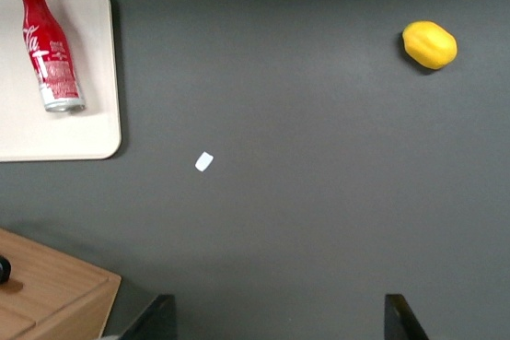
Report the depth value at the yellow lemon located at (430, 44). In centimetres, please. approx. 48.7 centimetres
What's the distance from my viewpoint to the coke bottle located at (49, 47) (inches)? approx. 20.0 inches
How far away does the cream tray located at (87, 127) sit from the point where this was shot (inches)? approx. 22.1 inches
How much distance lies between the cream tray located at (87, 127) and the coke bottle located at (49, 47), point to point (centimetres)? approx. 12.3 centimetres
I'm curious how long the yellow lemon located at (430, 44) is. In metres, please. approx. 0.082 metres
